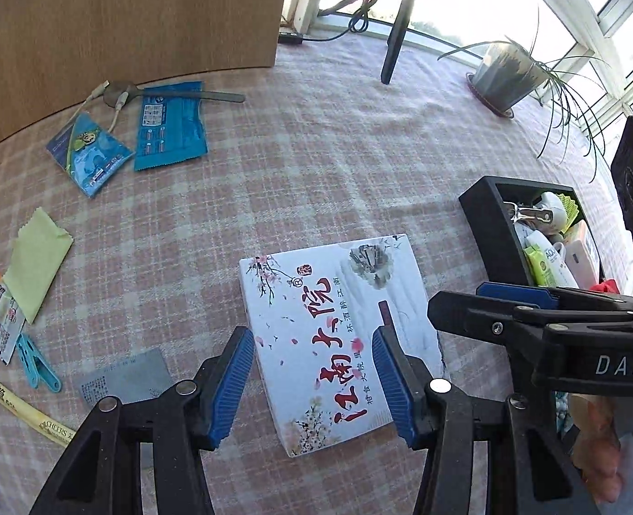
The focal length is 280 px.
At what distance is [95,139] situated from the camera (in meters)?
0.184

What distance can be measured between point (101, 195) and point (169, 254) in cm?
8.9

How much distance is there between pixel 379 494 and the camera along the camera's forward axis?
15.6 centimetres

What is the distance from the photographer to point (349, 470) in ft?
0.527

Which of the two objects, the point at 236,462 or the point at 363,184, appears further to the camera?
the point at 363,184

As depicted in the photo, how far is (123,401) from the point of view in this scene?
138 millimetres

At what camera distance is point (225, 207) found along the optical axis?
0.206 meters

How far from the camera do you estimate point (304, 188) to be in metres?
0.230

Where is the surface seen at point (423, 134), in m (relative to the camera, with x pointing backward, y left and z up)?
(-0.306, -0.134, 0.152)

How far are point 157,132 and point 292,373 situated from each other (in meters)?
0.232

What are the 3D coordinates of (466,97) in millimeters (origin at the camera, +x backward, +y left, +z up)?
(-397, -274, 290)

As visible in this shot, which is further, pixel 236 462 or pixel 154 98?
pixel 154 98

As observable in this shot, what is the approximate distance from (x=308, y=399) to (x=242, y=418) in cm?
5.5

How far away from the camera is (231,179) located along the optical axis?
0.216 m

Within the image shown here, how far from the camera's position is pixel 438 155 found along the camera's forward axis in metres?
0.299

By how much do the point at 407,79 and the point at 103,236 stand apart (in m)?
0.442

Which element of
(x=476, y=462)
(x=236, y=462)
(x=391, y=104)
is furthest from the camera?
(x=391, y=104)

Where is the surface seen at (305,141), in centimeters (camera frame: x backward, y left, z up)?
(-25.0, 1.0, 11.0)

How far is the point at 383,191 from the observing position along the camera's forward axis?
0.253m

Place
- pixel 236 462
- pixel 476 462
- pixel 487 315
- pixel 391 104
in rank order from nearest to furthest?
1. pixel 487 315
2. pixel 236 462
3. pixel 476 462
4. pixel 391 104

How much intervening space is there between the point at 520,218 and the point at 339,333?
26.5 centimetres

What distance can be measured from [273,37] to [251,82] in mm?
64
